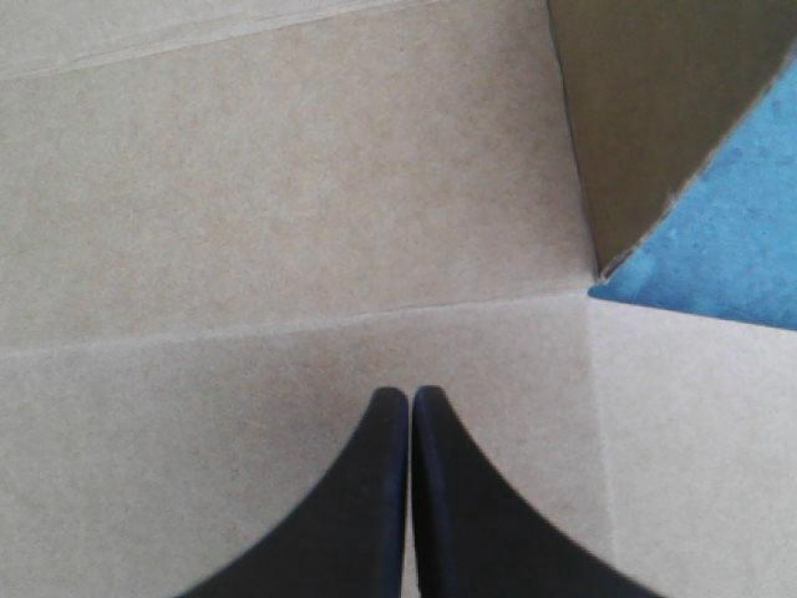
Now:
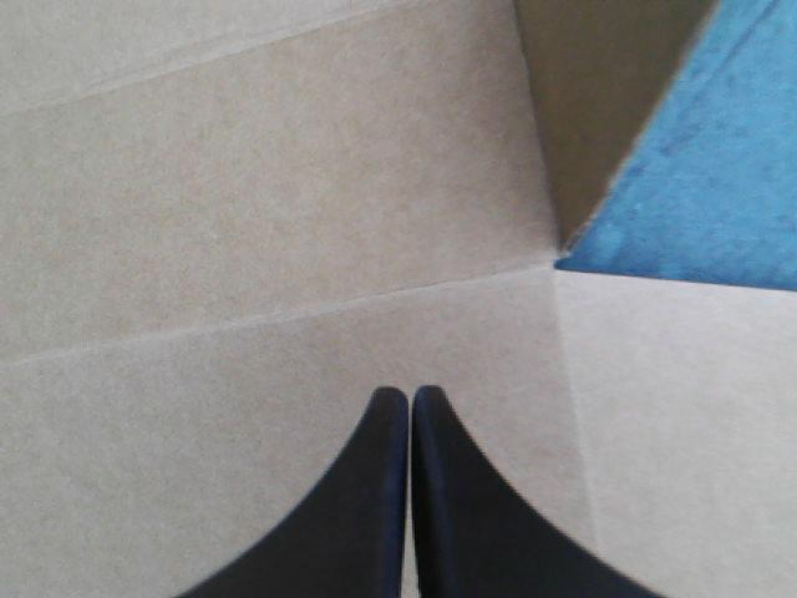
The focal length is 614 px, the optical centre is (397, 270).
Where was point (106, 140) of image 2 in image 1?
[88, 119]
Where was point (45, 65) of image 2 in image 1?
[27, 33]
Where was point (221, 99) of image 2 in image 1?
[221, 83]
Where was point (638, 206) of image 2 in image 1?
[673, 232]
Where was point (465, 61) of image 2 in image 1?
[495, 62]
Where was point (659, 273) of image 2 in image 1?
[694, 308]
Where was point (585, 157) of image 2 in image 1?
[642, 169]
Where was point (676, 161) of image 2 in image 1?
[718, 187]
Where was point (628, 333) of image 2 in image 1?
[664, 372]
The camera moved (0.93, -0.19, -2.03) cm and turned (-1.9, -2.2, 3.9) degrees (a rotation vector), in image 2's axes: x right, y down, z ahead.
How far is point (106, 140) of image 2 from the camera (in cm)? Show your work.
Same point in image 1: (88, 119)
Lens distortion: small
Without the rotation = (88, 119) rotated by (1.9, 2.2, -3.9) degrees = (105, 121)
Parallax in y = 121 - 140 = -19 px
Pixels from centre = 121 - 270 = -149 px
Depth = (focal length * move down - pixels from centre * move ahead) / parallax = (614 * (-0.19) - (-149) * (-2.03)) / (-19) = (-116.66 - 302.47) / (-19) = -419.13 / (-19) = 22.1 cm
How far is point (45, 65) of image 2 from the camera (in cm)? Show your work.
Same point in image 1: (27, 33)
Lens distortion: small
Without the rotation = (27, 33) rotated by (1.9, 2.2, -3.9) degrees = (38, 40)
Parallax in y = 40 - 65 = -25 px
Pixels from centre = 40 - 270 = -230 px
Depth = (focal length * move down - pixels from centre * move ahead) / parallax = (614 * (-0.19) - (-230) * (-2.03)) / (-25) = (-116.66 - 466.9) / (-25) = -583.56 / (-25) = 23.3 cm
